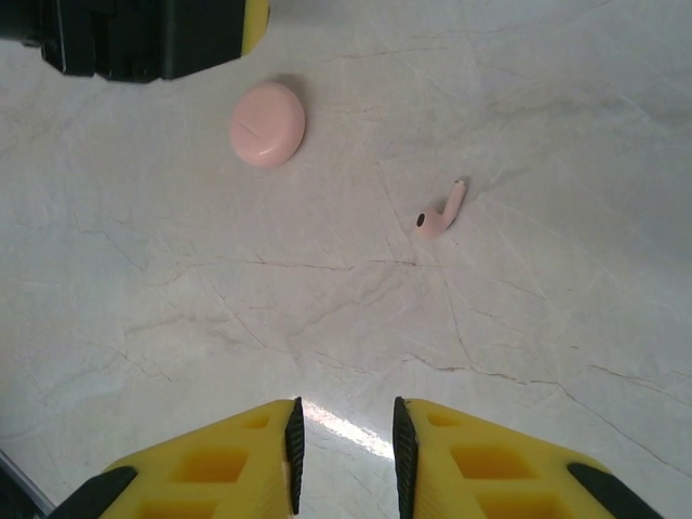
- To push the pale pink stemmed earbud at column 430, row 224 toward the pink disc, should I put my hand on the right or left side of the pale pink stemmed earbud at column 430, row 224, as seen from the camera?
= right
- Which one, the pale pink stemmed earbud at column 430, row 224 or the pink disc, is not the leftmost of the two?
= the pale pink stemmed earbud
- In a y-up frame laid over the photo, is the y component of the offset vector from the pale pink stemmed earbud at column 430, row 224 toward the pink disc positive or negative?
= positive
